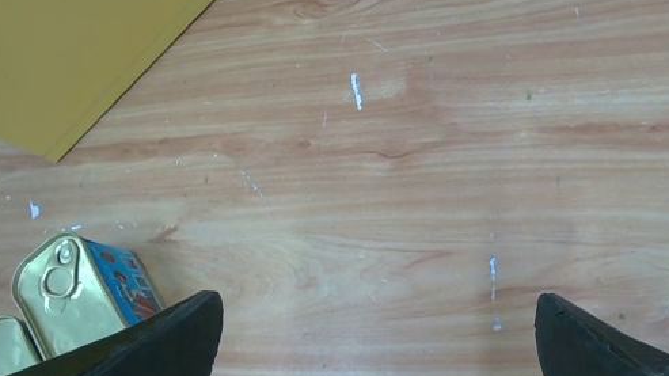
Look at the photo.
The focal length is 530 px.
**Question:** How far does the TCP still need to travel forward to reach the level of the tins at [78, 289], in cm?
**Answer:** 9.0

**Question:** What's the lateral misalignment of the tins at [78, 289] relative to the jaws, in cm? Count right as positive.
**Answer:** -17.8

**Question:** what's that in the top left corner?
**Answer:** a flat, mustard-yellow panel with a straight edge

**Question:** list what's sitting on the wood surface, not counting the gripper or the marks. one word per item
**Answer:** cans, panel

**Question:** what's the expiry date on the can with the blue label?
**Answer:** I can't tell its expiry date from this photo.

